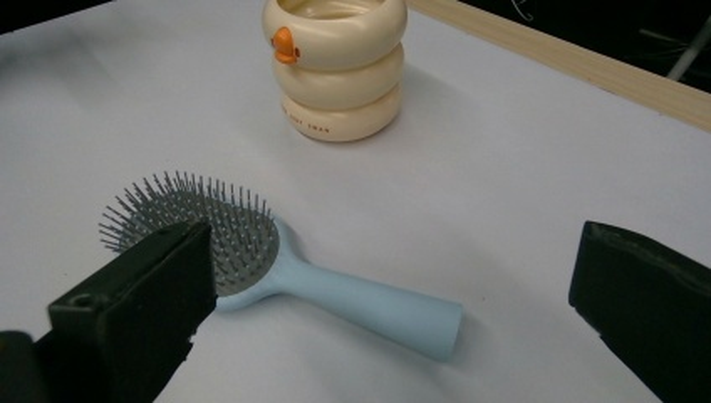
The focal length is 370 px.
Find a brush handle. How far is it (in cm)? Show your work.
Pixel: (406, 314)
Opposite edges: (281, 284), (457, 334)
Size in the image = sqrt((457 - 281)^2 + (334 - 284)^2) = 183 px
True size: about 9.9 cm
Depth = focal length * true size / size in the image = 370 * 9.9 / 183 = 20.0 cm
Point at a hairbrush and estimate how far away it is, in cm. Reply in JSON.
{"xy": [260, 271], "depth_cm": 21.1}
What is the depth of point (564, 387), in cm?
18.5
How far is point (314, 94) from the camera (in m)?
0.260
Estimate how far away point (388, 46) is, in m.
0.248
